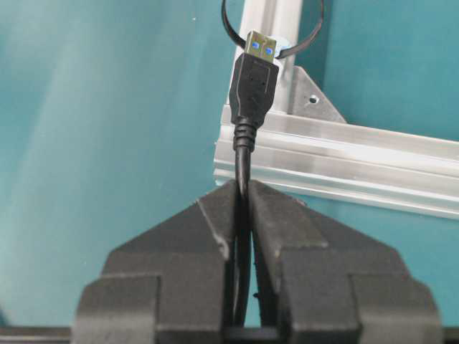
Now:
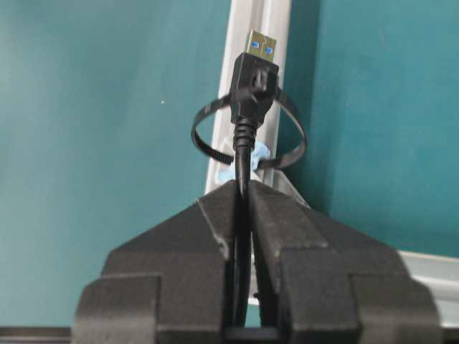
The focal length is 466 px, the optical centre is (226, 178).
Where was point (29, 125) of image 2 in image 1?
[74, 34]
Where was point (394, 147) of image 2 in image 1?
[405, 63]
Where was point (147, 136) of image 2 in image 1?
[179, 47]
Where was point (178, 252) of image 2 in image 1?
on the gripper
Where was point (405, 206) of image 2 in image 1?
[415, 113]
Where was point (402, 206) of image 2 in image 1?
[412, 113]
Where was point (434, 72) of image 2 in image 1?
out of view
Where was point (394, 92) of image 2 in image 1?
[405, 16]
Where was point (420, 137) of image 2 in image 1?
[430, 55]
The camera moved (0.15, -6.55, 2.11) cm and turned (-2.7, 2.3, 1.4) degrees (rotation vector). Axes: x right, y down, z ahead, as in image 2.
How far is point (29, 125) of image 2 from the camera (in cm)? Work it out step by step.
Match in image 1: (74, 34)
Lens distortion: small
With the camera's turn undone = (74, 34) rotated by (2.7, -2.3, -1.4) degrees = (47, 11)
Parallax in y = 11 - 125 = -114 px
Pixels from centre = 11 - 178 = -167 px
Depth = (focal length × move down - pixels from centre × move ahead) / parallax = (466 × (-6.55) - (-167) × 2.11) / (-114) = (-3052.3 - (-352.37)) / (-114) = -2699.93 / (-114) = 23.7 cm
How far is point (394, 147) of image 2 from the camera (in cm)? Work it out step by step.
Match in image 1: (405, 63)
Lens distortion: small
With the camera's turn undone = (405, 63) rotated by (2.7, -2.3, -1.4) degrees = (383, 37)
Parallax in y = 37 - 147 = -110 px
Pixels from centre = 37 - 178 = -141 px
Depth = (focal length × move down - pixels from centre × move ahead) / parallax = (466 × (-6.55) - (-141) × 2.11) / (-110) = (-3052.3 - (-297.51)) / (-110) = -2754.79 / (-110) = 25.0 cm
